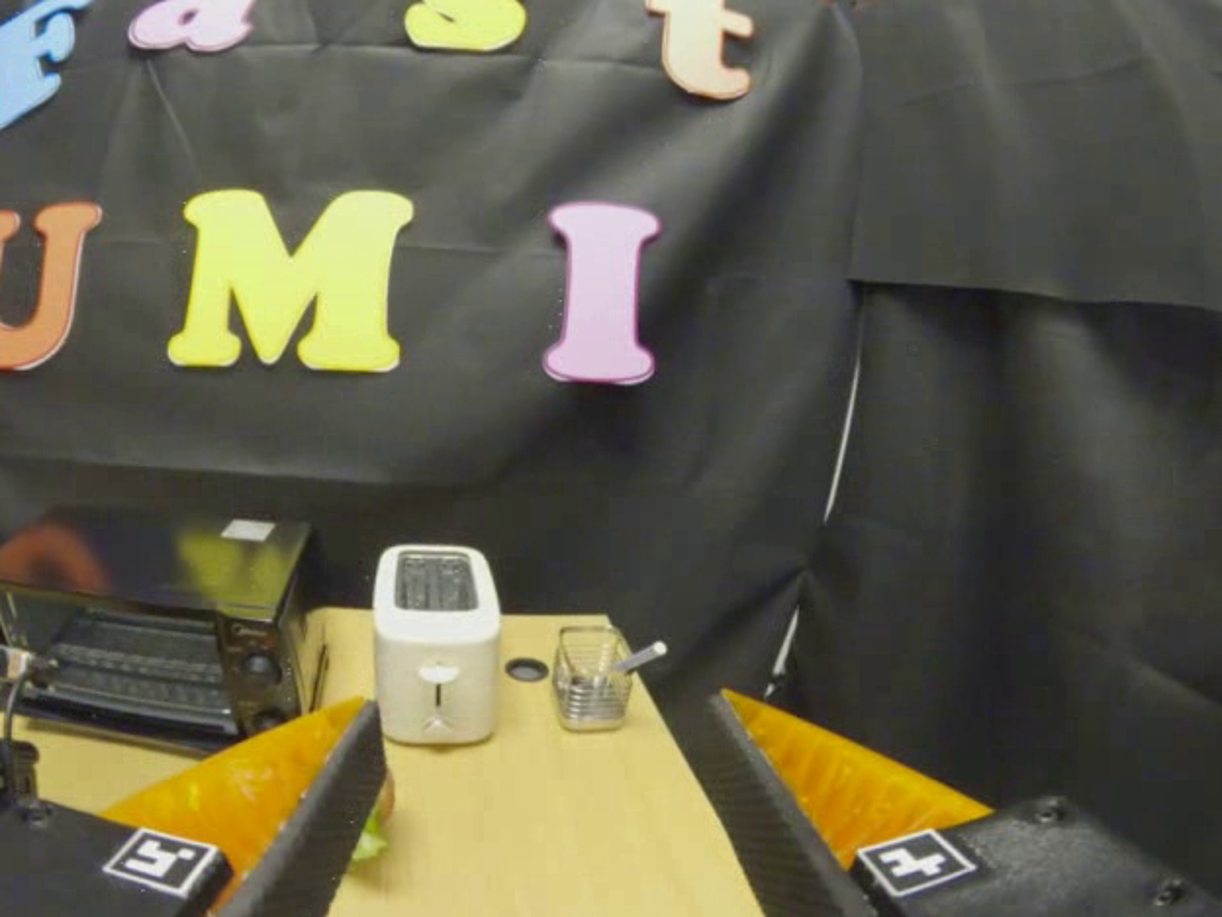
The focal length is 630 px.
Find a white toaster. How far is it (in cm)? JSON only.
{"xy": [431, 575], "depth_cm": 67.0}
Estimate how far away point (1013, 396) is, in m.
0.631
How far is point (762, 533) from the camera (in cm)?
104.8
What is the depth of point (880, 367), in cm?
91.9
